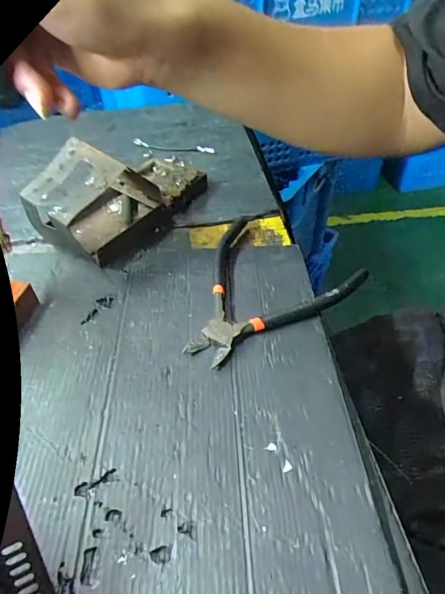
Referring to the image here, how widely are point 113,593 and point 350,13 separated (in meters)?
0.71

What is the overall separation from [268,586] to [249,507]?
1.38 inches

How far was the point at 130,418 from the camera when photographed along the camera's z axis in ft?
0.85

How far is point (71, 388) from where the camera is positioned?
27.8 centimetres

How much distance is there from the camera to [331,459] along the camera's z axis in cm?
23.6

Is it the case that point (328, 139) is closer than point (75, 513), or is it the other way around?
point (75, 513)

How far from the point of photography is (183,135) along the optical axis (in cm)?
53.4

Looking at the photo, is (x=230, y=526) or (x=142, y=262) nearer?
(x=230, y=526)

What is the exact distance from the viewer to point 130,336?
30.9 cm

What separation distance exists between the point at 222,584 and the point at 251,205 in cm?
32.2

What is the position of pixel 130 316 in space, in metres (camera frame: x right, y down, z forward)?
(-0.069, 0.015, 0.322)

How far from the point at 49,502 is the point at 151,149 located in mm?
413

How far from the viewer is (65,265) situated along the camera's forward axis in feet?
1.20

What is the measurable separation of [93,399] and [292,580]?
0.15 m

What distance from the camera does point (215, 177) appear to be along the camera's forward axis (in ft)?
1.55

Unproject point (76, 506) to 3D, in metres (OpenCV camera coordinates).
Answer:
(-0.076, 0.108, 0.223)

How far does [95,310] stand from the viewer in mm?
328

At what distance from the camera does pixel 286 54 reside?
276 millimetres

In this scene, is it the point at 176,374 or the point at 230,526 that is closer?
the point at 230,526

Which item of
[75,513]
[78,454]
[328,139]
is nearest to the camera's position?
[75,513]

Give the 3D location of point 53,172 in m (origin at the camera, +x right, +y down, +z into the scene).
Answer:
(-0.138, -0.102, 0.352)

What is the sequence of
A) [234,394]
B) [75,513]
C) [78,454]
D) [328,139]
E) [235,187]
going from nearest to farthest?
[75,513] < [78,454] < [234,394] < [328,139] < [235,187]

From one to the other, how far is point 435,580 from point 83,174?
387mm
